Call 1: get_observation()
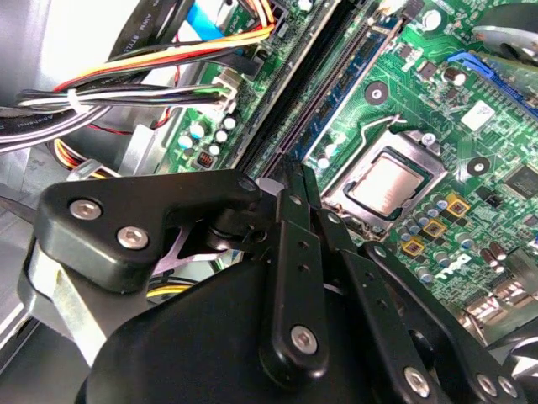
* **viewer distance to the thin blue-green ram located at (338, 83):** 0.166m
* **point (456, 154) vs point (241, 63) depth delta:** 0.049m
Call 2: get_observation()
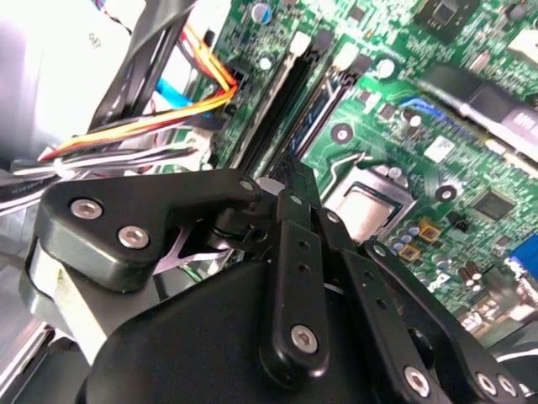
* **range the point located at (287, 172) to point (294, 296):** 0.086m
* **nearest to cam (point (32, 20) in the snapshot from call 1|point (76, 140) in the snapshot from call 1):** point (32, 20) in the snapshot from call 1
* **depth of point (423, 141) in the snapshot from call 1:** 0.177m
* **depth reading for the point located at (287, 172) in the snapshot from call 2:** 0.154m
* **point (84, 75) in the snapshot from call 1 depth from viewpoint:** 0.123m
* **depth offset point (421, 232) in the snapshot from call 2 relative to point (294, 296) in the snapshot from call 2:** 0.130m
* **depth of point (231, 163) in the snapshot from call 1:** 0.180m
